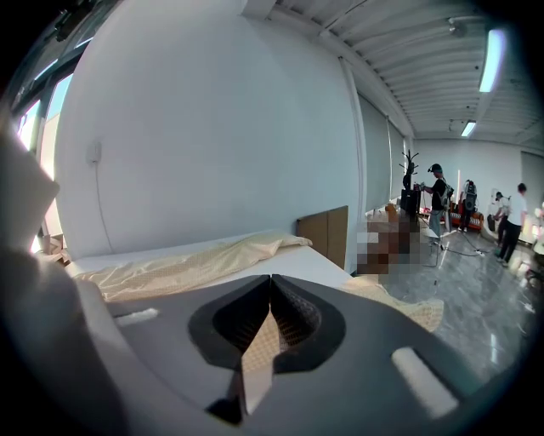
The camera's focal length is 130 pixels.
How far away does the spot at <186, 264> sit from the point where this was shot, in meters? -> 0.305
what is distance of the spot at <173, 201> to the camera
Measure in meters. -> 0.498
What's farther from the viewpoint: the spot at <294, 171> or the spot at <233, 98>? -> spot at <294, 171>
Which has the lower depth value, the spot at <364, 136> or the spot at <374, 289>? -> spot at <374, 289>
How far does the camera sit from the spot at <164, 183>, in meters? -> 0.466
